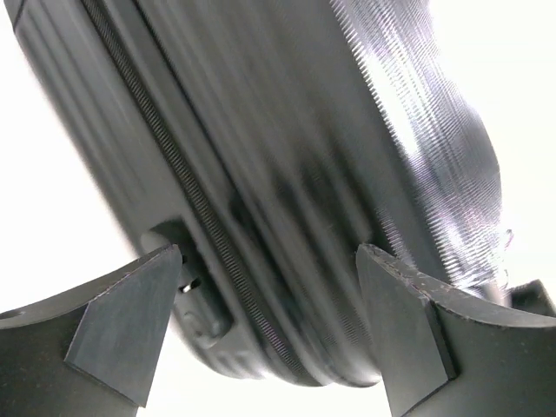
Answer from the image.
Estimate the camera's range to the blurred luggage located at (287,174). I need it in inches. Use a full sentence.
The blurred luggage located at (287,174) is at a depth of 6.0 inches.
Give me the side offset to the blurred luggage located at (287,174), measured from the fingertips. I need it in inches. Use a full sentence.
With respect to the gripper tips, the lateral displacement of the blurred luggage located at (287,174) is 0.4 inches to the right.
